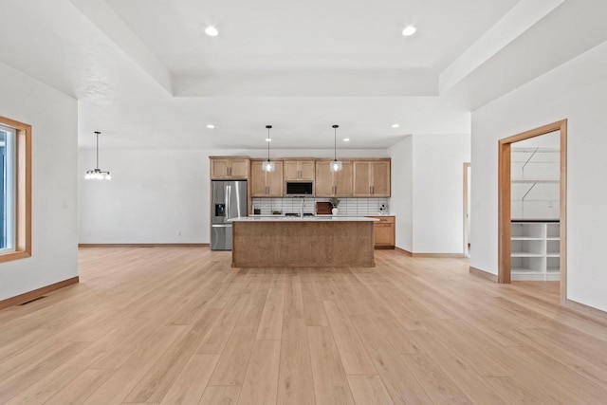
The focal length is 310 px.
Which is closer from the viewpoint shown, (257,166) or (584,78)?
(584,78)

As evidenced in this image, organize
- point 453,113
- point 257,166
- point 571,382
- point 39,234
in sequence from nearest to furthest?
point 571,382 < point 39,234 < point 453,113 < point 257,166

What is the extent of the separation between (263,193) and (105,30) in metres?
5.42

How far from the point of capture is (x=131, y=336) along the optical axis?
102 inches

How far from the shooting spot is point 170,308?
3295mm

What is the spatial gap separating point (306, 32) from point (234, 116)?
7.72 feet

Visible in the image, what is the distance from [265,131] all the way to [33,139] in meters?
3.67

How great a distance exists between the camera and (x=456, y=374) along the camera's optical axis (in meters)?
2.00

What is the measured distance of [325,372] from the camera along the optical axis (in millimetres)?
2020

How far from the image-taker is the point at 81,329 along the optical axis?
274cm

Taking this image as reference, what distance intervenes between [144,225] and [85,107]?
13.3 feet

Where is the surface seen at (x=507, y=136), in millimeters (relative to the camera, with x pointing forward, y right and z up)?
(4297, 2844, 924)

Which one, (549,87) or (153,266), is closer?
(549,87)

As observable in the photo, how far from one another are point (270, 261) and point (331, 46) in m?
3.63

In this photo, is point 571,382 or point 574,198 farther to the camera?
point 574,198

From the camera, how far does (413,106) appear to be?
479 centimetres

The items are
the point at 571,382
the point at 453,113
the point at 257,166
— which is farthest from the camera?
the point at 257,166

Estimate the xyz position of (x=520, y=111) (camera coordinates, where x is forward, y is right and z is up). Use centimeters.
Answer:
(407, 286, 120)

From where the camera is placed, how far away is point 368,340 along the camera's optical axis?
8.24 ft

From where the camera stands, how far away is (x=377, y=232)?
25.5 ft

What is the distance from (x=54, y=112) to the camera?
13.4ft

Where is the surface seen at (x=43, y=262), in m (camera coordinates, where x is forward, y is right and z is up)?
(3.89, -3.28, -0.75)

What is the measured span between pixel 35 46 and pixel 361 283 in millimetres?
4569
